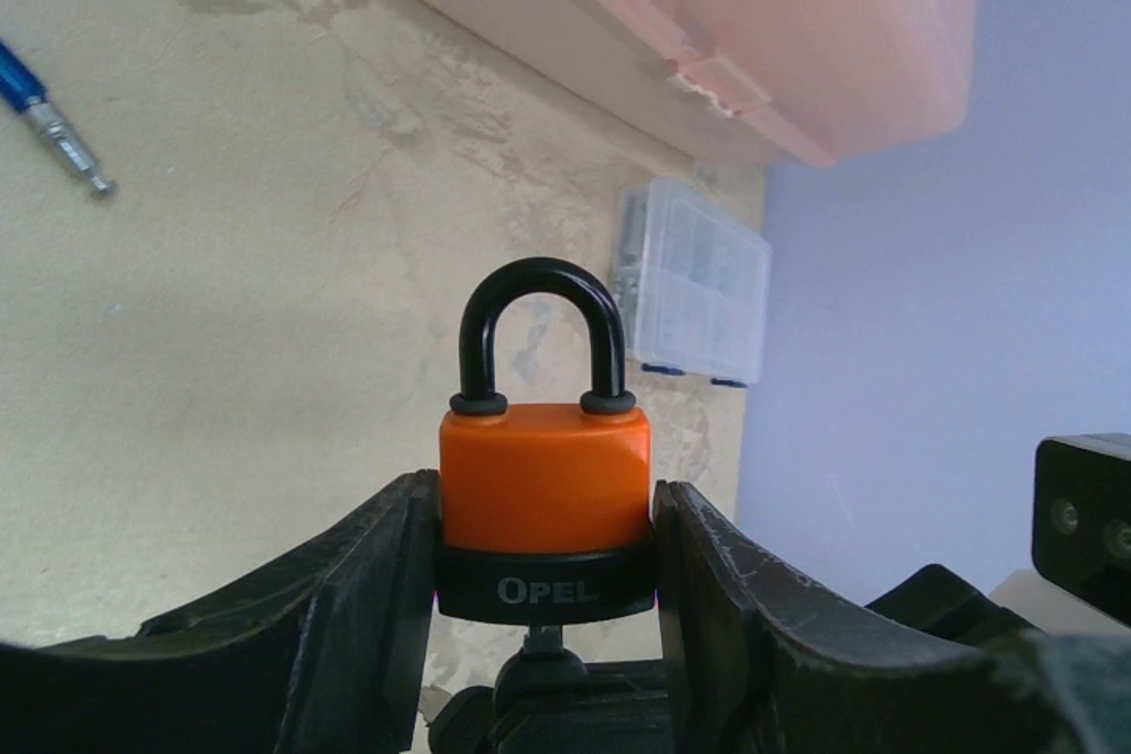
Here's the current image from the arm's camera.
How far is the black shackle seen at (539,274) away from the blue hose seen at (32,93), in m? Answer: Measured in 3D, the distance from the black shackle seen at (539,274) to the blue hose seen at (32,93) is 0.21 m.
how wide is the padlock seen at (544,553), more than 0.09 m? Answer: no
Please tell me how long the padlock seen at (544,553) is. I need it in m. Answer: End to end, the padlock seen at (544,553) spans about 0.07 m.
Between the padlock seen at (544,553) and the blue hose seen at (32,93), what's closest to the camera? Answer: Depth-wise, of the padlock seen at (544,553) and the blue hose seen at (32,93), the nearer is the padlock.
